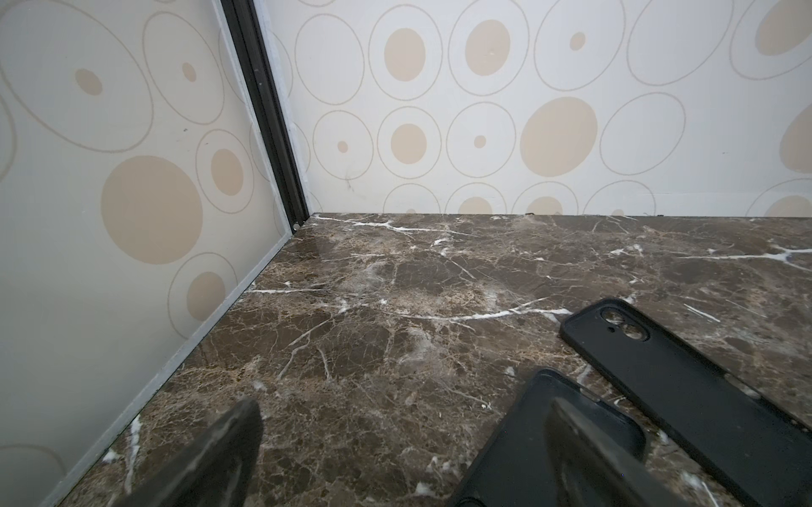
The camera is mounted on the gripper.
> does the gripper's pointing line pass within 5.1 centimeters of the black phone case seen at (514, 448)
No
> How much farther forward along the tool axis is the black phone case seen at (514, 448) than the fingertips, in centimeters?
5.1
